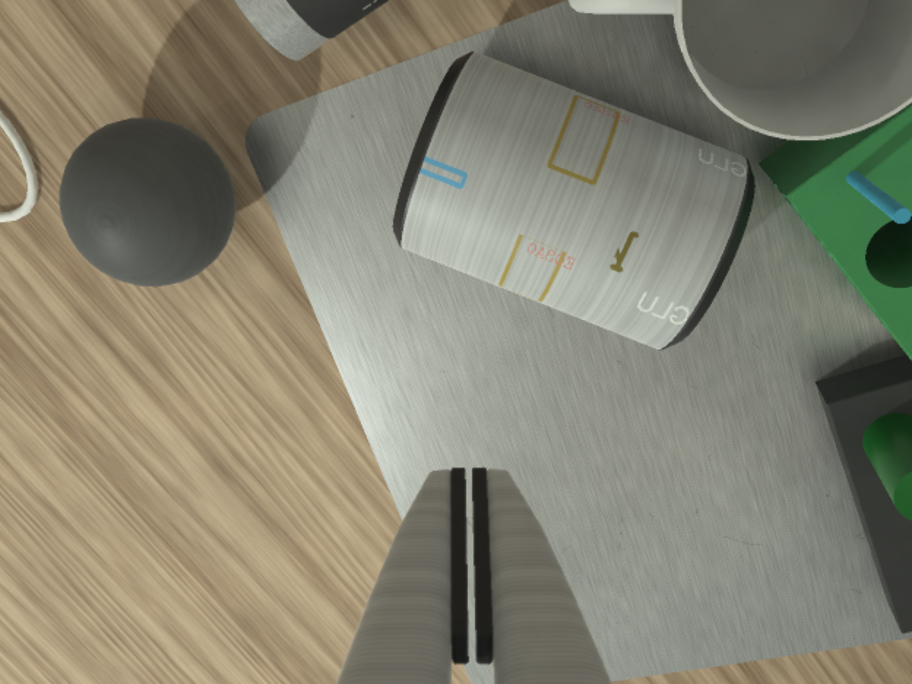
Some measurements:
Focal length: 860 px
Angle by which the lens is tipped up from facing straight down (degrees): 24
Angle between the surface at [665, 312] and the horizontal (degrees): 23
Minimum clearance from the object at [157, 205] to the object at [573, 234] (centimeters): 7.0
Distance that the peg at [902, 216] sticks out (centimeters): 5.1
